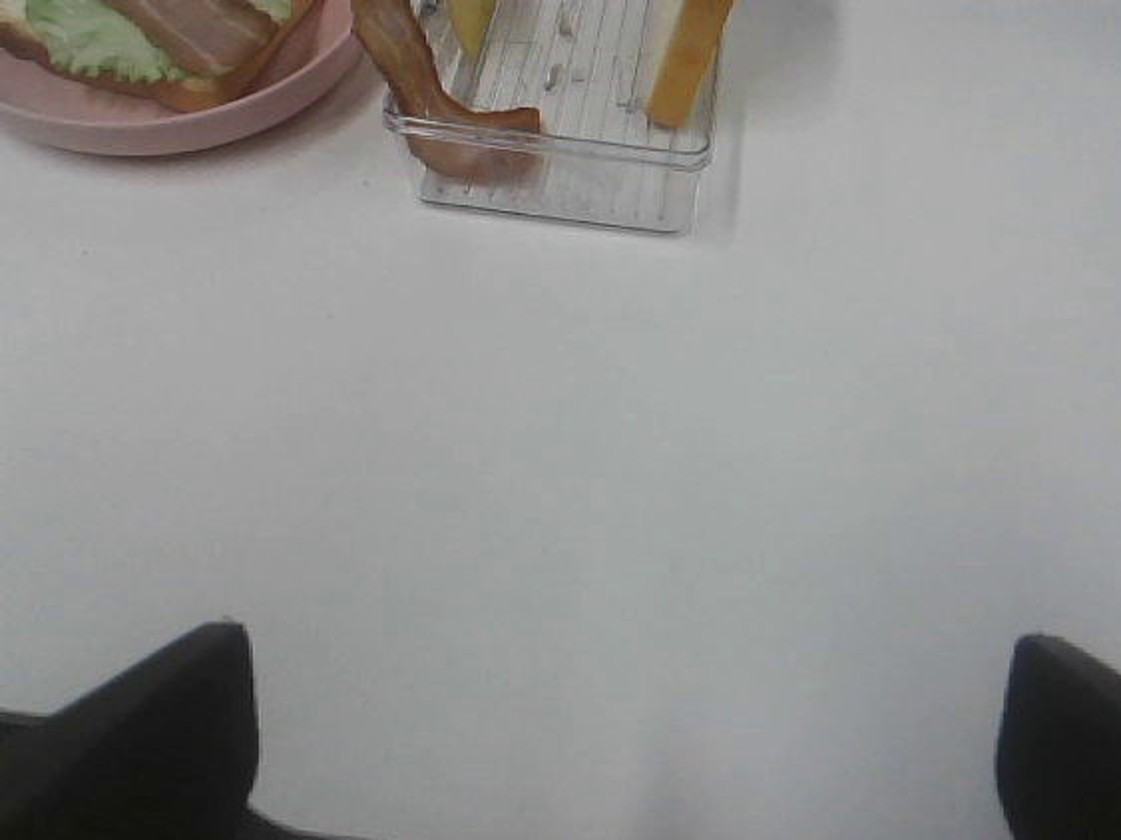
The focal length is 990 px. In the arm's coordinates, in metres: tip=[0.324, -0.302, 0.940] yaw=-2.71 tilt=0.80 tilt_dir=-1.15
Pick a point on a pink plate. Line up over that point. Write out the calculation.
Pink plate: at (54, 110)
Where the gripper would land: (611, 826)
Offset right in the image ≈ -0.245 m
Offset up in the image ≈ 0.295 m
Image right, in the arm's axes = (cos(yaw), sin(yaw)) = (cos(-2.71), sin(-2.71)) = (-0.908, -0.418)
Image up, in the arm's axes = (-sin(yaw), cos(yaw)) = (0.418, -0.908)
Move = offset right × image right + offset up × image up = -0.245 × (-0.908, -0.418) + 0.295 × (0.418, -0.908) = (0.346, -0.165) m
Goal = tip + move = (0.324, -0.302) + (0.346, -0.165) = (0.670, -0.467) m
Distance to move = √(0.346² + (-0.165)²) = 0.383 m
Lined up before the move (within 0.02 m)? 0.383 ≥ 0.02, so no
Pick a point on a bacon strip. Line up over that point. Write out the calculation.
Bacon strip: at (210, 38)
Where the gripper would land: (611, 826)
Offset right in the image ≈ -0.176 m
Offset up in the image ≈ 0.320 m
Image right, in the arm's axes = (cos(yaw), sin(yaw)) = (cos(-2.71), sin(-2.71)) = (-0.908, -0.418)
Image up, in the arm's axes = (-sin(yaw), cos(yaw)) = (0.418, -0.908)
Move = offset right × image right + offset up × image up = -0.176 × (-0.908, -0.418) + 0.320 × (0.418, -0.908) = (0.294, -0.217) m
Goal = tip + move = (0.324, -0.302) + (0.294, -0.217) = (0.618, -0.519) m
Distance to move = √(0.294² + (-0.217)²) = 0.365 m
Lined up before the move (within 0.02 m)? 0.365 ≥ 0.02, so no
